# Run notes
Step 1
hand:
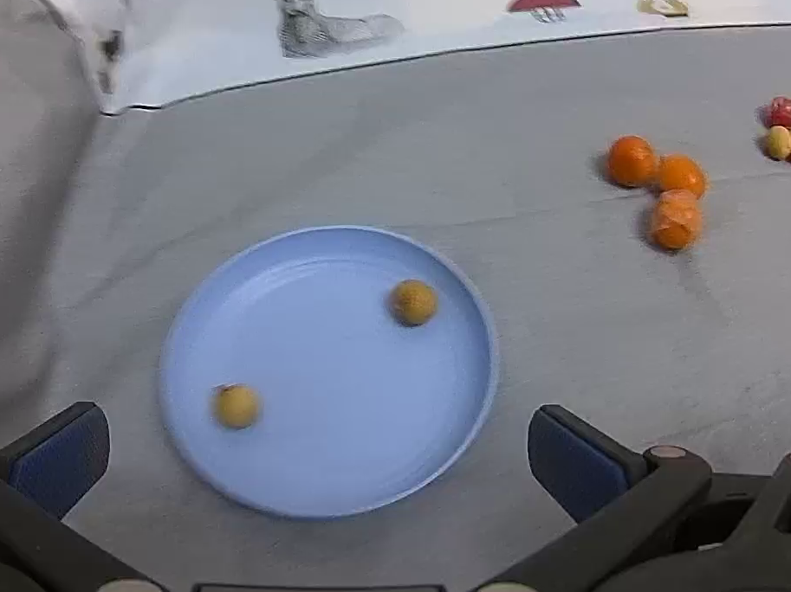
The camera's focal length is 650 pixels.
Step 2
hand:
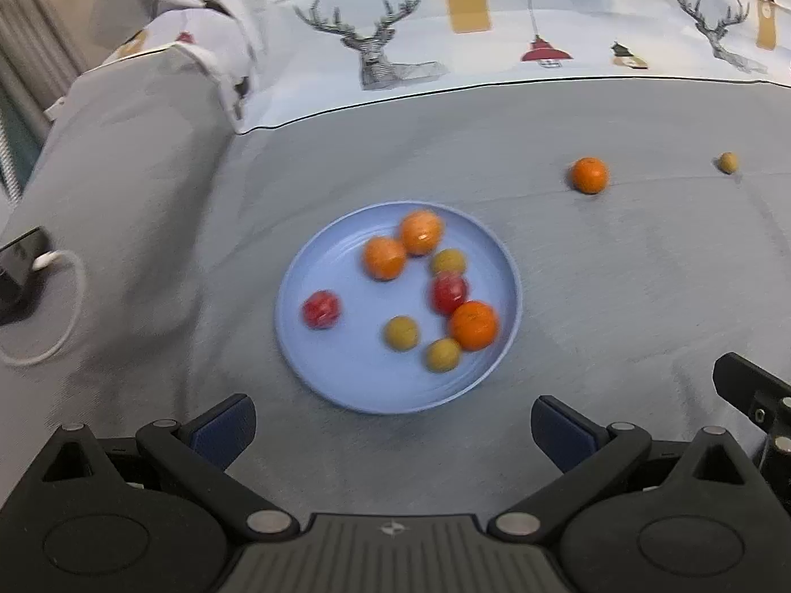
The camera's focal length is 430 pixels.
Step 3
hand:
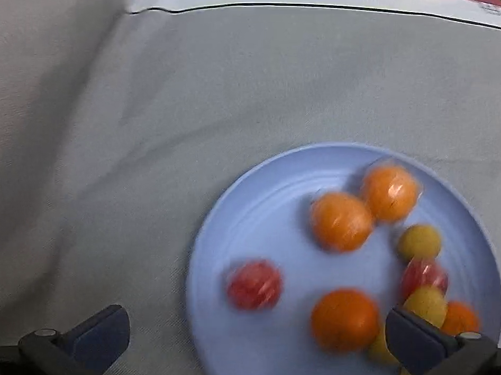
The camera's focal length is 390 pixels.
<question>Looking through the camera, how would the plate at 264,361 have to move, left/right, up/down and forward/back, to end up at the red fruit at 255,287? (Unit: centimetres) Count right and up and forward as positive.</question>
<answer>(-0.5, +4.4, +0.1)</answer>
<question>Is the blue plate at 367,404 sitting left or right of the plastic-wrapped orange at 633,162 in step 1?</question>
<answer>left</answer>
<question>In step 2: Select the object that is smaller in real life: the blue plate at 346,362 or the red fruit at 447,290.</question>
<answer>red fruit</answer>
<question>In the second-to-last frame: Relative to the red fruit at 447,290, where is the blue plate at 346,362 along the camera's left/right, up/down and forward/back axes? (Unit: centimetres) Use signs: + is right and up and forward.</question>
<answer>(-8.0, -5.8, +0.1)</answer>
